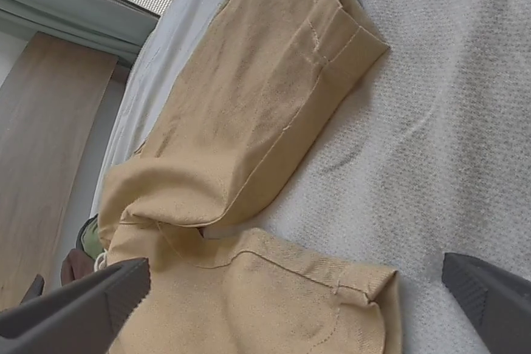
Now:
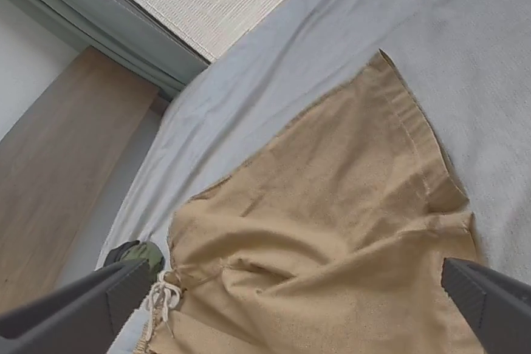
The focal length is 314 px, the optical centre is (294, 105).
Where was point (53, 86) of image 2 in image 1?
[8, 81]
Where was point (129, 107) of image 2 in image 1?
[89, 83]
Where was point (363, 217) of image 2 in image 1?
[253, 118]
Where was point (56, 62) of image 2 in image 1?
[7, 57]
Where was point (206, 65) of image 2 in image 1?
[157, 19]
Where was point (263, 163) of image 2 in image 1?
[176, 91]
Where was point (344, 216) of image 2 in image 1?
[243, 126]
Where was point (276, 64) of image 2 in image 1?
out of view
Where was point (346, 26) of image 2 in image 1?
out of view
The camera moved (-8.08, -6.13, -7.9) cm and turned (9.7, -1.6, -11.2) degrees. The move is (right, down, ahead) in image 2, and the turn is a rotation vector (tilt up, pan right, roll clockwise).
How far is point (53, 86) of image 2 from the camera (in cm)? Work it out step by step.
Match in image 1: (8, 81)
Lens distortion: too large to triangulate
Depth by eye ~ 105.7 cm
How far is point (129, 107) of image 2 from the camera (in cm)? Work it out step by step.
Match in image 1: (89, 83)
Lens distortion: too large to triangulate
Depth by eye ~ 125.2 cm
